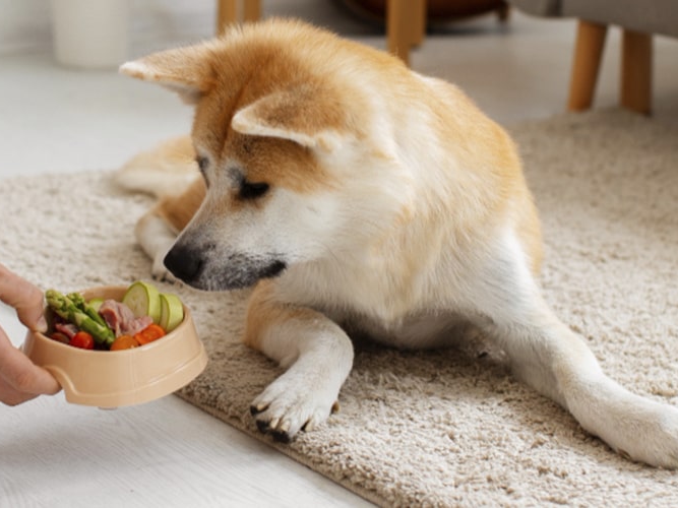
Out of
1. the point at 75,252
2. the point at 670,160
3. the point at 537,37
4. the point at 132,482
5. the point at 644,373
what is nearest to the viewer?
the point at 132,482

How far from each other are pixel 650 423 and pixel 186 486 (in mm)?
523

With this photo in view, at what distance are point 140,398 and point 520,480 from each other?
42cm

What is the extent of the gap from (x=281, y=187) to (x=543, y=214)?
1.07 m

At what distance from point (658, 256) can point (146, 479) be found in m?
1.12

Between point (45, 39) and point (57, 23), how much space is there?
294 mm

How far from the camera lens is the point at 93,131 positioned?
9.74ft

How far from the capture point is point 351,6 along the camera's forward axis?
4218mm

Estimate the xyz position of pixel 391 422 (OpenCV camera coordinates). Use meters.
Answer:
(0.06, 0.20, 1.48)

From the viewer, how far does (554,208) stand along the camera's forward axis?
2.40m

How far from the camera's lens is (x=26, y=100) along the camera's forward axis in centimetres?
326

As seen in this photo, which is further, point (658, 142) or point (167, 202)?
point (658, 142)

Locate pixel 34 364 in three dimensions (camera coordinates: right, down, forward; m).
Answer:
(-0.32, 0.12, 1.27)

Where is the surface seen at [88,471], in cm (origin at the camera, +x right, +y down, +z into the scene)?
(-29, 25, 139)

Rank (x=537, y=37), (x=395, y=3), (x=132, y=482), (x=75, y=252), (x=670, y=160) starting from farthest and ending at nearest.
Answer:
(x=537, y=37) → (x=395, y=3) → (x=670, y=160) → (x=75, y=252) → (x=132, y=482)

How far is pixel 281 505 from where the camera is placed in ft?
4.33

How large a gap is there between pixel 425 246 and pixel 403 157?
131 millimetres

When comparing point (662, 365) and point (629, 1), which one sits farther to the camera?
point (629, 1)

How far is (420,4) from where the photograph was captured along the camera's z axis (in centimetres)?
383

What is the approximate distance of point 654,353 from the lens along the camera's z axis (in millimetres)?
1722

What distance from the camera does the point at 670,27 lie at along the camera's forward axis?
2.85 meters

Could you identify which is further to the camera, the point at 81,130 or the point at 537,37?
the point at 537,37

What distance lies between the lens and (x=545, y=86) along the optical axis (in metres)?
3.56
